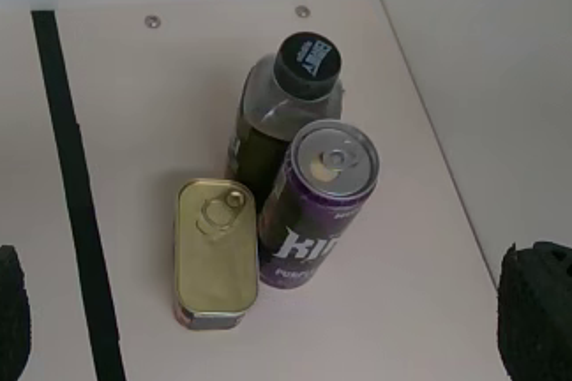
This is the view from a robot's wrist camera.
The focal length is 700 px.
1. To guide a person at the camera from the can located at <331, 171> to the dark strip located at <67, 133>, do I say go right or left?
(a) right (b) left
b
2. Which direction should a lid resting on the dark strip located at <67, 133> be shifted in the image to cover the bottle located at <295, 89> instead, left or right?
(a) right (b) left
a
